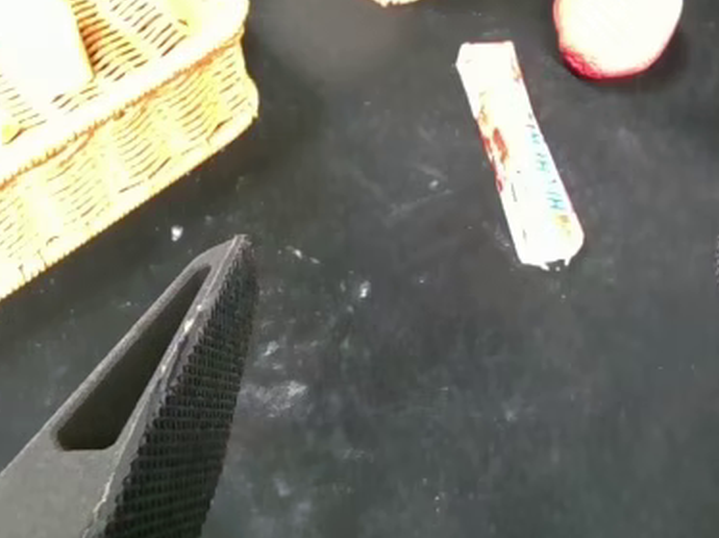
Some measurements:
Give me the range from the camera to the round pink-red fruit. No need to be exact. 0.32 meters.
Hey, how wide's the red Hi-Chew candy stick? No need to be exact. 0.03 meters.
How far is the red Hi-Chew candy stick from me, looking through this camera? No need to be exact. 0.31 meters.
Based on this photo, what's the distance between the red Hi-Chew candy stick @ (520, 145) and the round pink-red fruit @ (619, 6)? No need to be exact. 0.09 meters.
